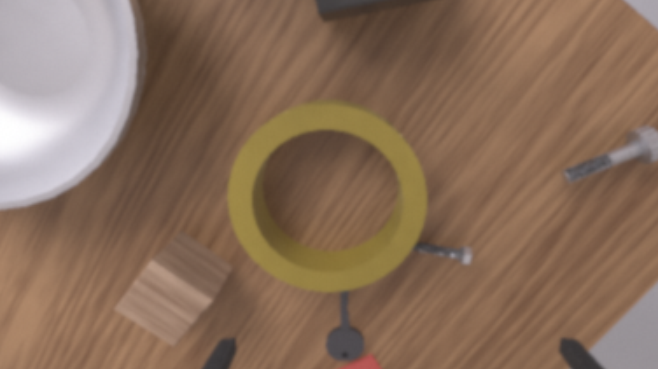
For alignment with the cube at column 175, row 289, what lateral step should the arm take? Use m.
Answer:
Should be 0.10 m left.
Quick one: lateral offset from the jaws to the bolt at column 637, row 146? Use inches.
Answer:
5 in right, roughly.
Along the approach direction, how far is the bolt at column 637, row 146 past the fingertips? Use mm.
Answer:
Roughly 106 mm ahead of the tips.
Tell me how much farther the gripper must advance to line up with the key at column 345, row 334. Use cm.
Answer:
The key at column 345, row 334: 11 cm.
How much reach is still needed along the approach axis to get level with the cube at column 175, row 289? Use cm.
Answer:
About 8 cm.
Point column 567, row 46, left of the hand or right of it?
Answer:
Hmm, right.
